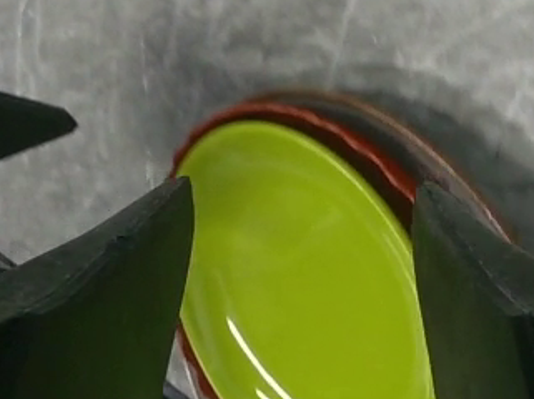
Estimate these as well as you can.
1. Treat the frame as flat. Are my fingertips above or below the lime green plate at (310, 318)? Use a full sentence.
The fingertips appear above the lime green plate at (310, 318) in the frame.
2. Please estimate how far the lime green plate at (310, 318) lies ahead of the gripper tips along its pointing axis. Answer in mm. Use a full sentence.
Only counting the approach direction, the lime green plate at (310, 318) is forward of the fingertip plane by 24 mm.
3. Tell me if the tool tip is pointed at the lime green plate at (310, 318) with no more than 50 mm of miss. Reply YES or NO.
NO.
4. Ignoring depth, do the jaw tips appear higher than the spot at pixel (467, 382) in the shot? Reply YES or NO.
YES.
